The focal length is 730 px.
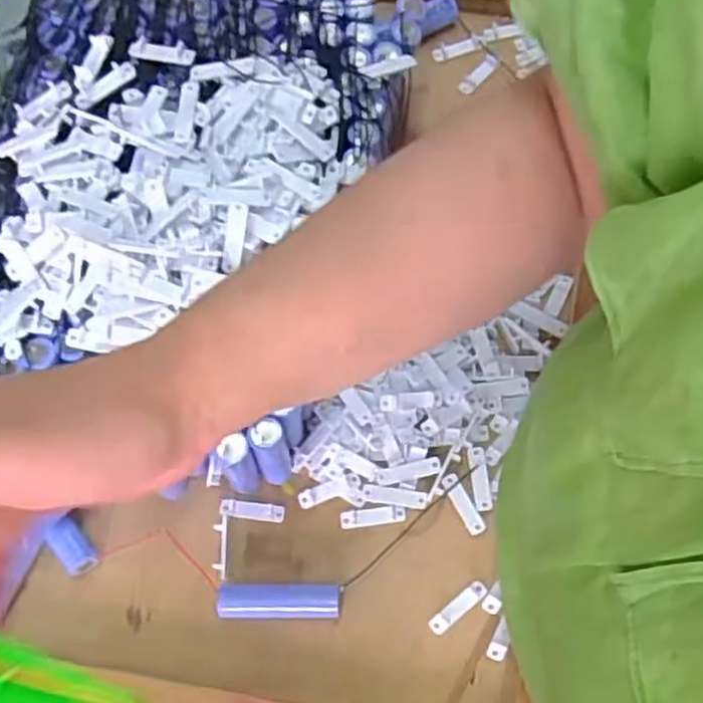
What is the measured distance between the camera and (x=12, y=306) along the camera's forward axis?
0.398m

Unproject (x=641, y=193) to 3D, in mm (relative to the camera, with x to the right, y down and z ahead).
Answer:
(101, -52, 261)

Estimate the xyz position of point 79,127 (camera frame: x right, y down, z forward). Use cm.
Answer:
(-14.9, -11.7, 44.3)

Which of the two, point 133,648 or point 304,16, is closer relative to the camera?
point 133,648

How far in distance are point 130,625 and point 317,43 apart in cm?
35.2

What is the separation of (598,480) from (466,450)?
5.62 inches

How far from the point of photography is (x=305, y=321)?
25.7 centimetres

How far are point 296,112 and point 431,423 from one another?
0.181m

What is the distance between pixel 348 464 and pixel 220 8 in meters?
0.283

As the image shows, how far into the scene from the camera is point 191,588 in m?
0.412

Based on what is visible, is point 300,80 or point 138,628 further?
point 300,80

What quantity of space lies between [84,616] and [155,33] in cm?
33.9

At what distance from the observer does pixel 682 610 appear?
0.231m

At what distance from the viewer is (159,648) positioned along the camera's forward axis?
0.384 m

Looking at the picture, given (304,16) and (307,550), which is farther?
(304,16)

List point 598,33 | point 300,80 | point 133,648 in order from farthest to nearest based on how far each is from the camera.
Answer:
point 300,80 → point 133,648 → point 598,33

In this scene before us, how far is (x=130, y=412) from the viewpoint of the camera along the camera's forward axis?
21.2 centimetres

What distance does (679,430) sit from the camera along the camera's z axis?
23.0 centimetres

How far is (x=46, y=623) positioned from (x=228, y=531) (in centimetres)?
10.5

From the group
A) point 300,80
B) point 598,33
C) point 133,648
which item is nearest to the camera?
point 598,33

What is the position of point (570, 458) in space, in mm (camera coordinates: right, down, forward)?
(90, 46, 290)

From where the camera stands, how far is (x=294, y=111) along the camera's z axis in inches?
16.45

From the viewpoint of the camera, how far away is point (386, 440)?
1.366ft
